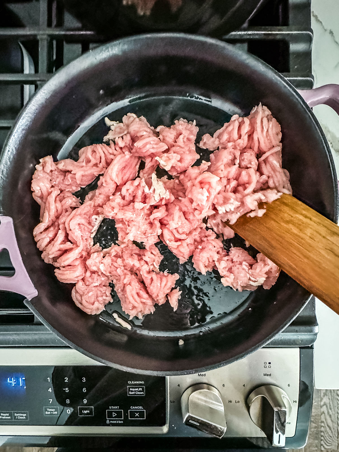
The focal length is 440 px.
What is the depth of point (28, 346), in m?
0.43
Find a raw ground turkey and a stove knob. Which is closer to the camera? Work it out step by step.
Raw ground turkey: at (158, 208), depth ≈ 43.1 cm
Stove knob: at (270, 412), depth ≈ 39.2 cm
Comparison: 39.2 < 43.1
Answer: stove knob
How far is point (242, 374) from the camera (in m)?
0.42
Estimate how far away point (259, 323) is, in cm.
42.9
